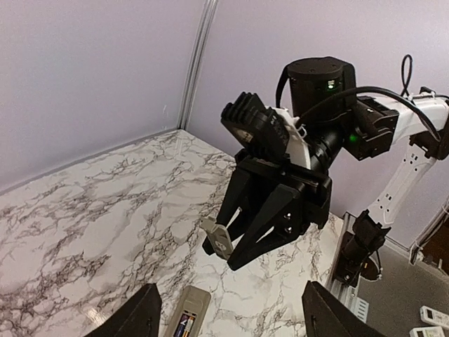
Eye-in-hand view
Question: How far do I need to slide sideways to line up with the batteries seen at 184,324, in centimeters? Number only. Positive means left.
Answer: +7.1

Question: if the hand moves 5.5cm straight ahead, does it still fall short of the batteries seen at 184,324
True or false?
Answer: True

